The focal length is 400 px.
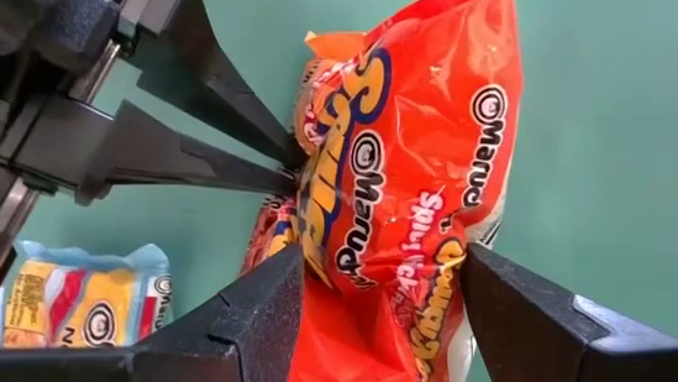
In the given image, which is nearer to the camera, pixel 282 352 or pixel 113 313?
pixel 282 352

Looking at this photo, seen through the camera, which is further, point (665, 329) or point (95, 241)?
point (95, 241)

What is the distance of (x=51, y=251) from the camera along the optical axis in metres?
0.229

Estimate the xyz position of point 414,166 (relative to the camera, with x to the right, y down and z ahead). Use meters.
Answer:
(0.019, -0.006, 0.099)

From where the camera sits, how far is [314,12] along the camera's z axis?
0.184 m

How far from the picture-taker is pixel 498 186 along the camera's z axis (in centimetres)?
9.6

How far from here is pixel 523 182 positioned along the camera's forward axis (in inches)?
5.30

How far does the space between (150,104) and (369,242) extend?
19.0 centimetres

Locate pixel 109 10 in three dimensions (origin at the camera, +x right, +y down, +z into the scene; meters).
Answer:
(-0.065, -0.051, 0.116)

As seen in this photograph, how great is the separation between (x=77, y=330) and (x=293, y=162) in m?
0.133

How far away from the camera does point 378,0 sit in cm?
16.8

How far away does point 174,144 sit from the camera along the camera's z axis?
0.130 m

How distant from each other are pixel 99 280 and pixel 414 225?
16.8 centimetres

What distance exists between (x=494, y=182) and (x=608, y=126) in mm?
58

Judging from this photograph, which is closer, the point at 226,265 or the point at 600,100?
the point at 600,100

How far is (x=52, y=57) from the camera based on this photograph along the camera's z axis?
11.0cm

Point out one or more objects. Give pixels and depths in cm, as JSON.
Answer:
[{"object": "red-orange Maruchan noodle packet", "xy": [418, 162], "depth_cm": 9.8}]

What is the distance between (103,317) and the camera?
0.186 metres
